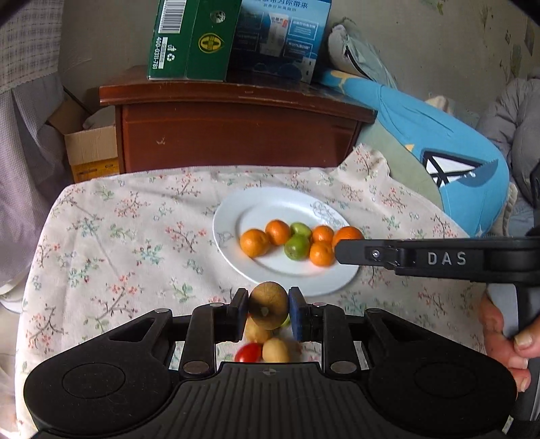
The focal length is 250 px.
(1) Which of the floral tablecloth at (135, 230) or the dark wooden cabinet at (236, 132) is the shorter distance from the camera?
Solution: the floral tablecloth
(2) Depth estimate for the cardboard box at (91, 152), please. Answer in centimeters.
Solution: 40.0 cm
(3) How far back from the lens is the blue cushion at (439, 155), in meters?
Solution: 0.327 m
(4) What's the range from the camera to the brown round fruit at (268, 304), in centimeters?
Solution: 13.8 cm
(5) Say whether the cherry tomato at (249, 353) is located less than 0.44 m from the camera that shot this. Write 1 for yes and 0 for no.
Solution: 1
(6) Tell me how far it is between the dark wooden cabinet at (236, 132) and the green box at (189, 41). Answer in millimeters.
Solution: 172 mm
